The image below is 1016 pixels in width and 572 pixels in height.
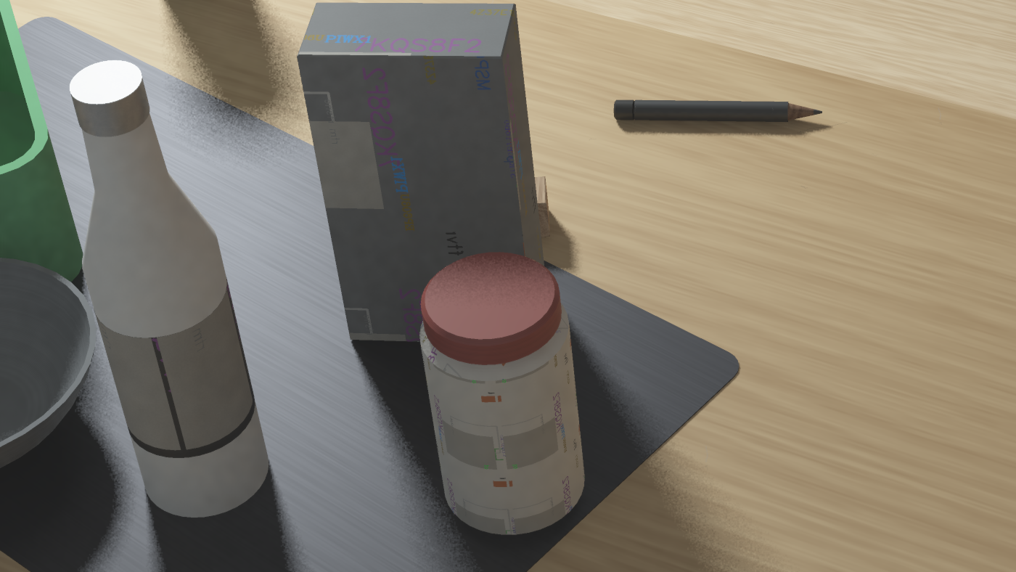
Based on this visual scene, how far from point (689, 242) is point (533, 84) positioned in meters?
0.168

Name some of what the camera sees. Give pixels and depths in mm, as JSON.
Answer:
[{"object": "bottle", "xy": [164, 309], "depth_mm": 984}, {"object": "box", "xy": [416, 148], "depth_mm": 1062}]

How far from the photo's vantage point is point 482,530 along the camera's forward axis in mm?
1038

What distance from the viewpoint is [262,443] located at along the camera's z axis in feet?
3.537

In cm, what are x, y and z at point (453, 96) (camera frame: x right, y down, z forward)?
(-2.5, -8.6, 103.8)

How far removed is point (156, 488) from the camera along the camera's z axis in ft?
3.497

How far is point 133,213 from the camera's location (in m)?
0.964

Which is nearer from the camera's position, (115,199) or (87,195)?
(115,199)

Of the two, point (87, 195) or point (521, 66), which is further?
point (87, 195)

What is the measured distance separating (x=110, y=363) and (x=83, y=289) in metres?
0.185

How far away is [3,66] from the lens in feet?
4.345

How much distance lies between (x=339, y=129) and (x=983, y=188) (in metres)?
0.355

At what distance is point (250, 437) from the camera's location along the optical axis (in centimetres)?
106.0

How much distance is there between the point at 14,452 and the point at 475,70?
28.1 cm

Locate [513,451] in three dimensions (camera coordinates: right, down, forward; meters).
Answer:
(0.002, 0.072, 1.000)

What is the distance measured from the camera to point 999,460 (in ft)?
3.446

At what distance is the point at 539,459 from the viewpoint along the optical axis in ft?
3.308

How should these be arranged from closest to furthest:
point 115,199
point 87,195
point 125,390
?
1. point 115,199
2. point 125,390
3. point 87,195
